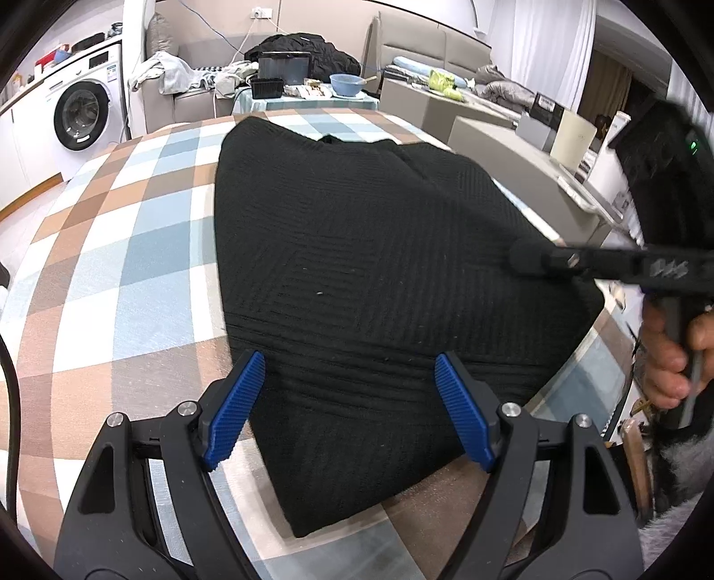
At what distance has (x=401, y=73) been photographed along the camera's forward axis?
212.2 cm

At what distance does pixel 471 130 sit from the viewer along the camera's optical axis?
0.519 metres

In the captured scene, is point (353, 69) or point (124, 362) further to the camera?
point (353, 69)

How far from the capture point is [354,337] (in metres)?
0.154

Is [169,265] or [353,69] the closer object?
[169,265]

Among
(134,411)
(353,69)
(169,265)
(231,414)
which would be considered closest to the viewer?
(231,414)

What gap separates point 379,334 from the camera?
0.156 m

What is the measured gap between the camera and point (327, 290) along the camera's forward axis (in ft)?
0.572

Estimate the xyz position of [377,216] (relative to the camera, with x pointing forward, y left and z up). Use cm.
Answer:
(23.0, -2.6, 5.8)

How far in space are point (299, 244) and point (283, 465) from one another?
0.146 meters

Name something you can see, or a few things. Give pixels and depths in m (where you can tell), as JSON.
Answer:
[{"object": "black ribbed knit garment", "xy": [384, 277], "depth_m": 0.185}, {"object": "blue bowl", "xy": [347, 85], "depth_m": 1.257}, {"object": "washing machine", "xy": [83, 114]}, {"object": "checked tablecloth", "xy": [125, 277], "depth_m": 0.181}]

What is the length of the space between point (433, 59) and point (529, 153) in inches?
125.33

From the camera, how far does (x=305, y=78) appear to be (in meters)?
1.330

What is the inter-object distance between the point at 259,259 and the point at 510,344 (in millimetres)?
182

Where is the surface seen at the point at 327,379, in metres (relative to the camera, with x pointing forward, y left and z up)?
(0.138, 0.010, -0.049)

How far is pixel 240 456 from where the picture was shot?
4.64 inches

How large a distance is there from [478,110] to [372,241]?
3.713 ft

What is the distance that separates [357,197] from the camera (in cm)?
24.5
